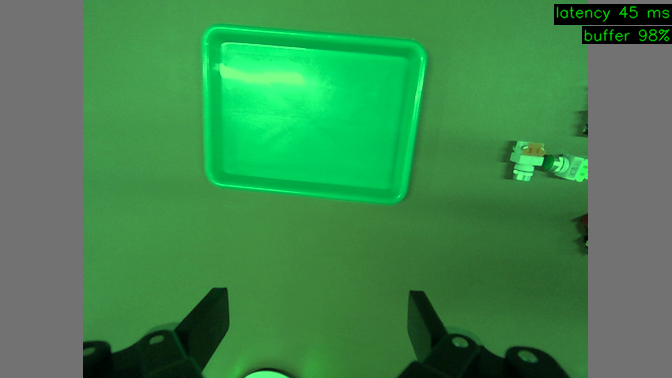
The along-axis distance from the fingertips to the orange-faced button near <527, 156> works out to 31.7 cm.
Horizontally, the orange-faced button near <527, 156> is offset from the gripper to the right.
